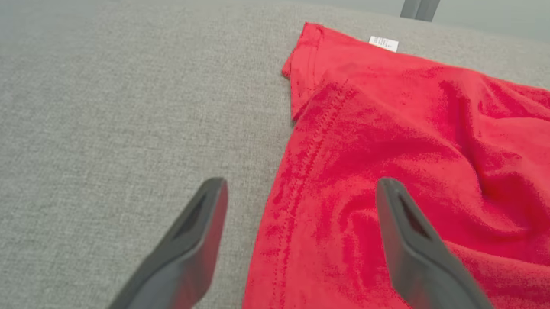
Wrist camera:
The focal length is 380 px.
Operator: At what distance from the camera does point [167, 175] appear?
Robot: Around 19.4 cm.
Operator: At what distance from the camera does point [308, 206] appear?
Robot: Around 17.8 cm.
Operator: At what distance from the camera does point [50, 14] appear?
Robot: Around 30.5 cm.
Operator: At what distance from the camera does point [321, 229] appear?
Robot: Around 17.3 cm.
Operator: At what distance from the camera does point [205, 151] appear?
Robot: Around 20.8 cm.
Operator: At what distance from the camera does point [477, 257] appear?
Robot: Around 15.1 cm.
